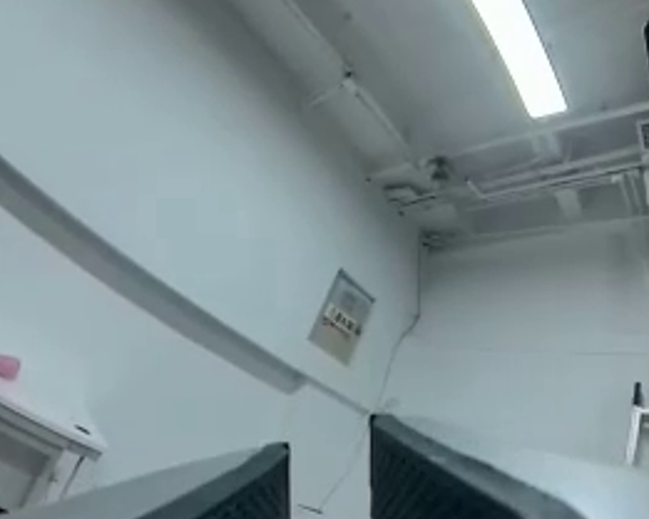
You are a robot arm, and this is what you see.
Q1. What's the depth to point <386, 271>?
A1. ~2.82 m

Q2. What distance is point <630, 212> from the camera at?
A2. ~2.13 m

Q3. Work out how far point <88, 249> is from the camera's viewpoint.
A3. ~1.59 m

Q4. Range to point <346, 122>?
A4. ~2.50 m

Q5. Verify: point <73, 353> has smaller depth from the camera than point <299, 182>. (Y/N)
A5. Y

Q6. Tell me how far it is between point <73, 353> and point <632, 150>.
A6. ~3.15 m

